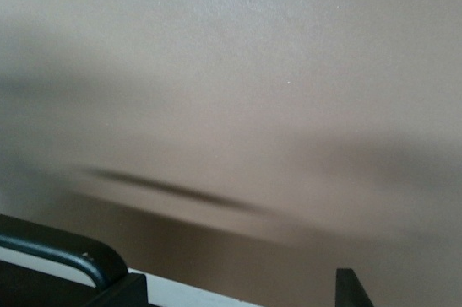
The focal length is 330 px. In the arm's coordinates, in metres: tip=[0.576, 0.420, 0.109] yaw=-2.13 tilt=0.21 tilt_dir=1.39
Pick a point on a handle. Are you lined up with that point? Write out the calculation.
Handle: pixel (63, 250)
Going straight down, the gripper lands at: (275, 203)
Offset right in the picture ≈ -0.065 m
Offset up in the picture ≈ 0.027 m (measured parallel to the ground, though from here the point appears below the landing spot)
Picture right, in the arm's axes = (cos(yaw), sin(yaw)) = (cos(-2.13), sin(-2.13)) = (-0.531, -0.848)
Picture up, in the arm's axes = (-sin(yaw), cos(yaw)) = (0.848, -0.531)
Move = offset right × picture right + offset up × picture up = -0.065 × (-0.531, -0.848) + 0.027 × (0.848, -0.531) = (0.057, 0.041) m
New position = tip + move = (0.576, 0.420) + (0.057, 0.041) = (0.633, 0.461) m
Distance to move = √(0.057² + 0.041²) = 0.070 m
Lined up (within 0.02 m)? 0.070 ≥ 0.02, so no
